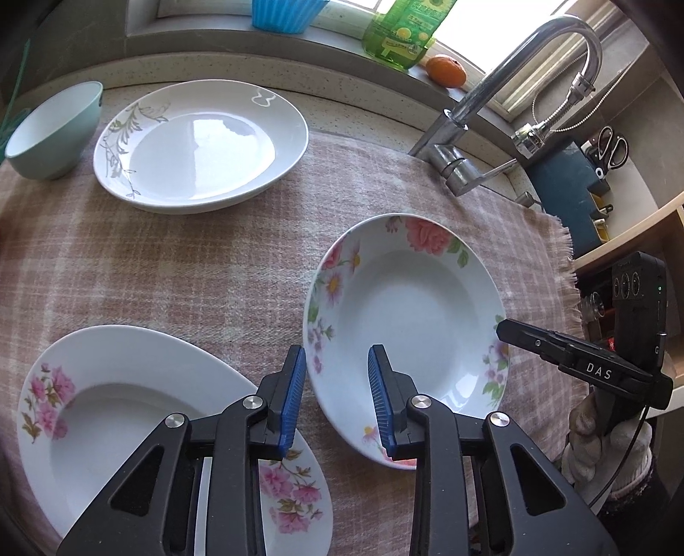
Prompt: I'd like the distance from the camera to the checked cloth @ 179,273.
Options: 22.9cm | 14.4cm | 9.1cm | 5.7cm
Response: 14.4cm

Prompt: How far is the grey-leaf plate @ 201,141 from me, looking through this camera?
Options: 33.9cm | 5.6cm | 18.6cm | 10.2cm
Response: 18.6cm

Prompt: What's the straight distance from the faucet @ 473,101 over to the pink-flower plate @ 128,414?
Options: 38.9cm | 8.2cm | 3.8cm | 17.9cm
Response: 38.9cm

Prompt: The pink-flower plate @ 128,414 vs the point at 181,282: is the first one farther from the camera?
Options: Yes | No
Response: No

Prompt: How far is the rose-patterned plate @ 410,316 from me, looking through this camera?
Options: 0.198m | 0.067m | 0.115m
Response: 0.198m

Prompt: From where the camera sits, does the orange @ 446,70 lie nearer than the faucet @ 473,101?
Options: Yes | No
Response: No

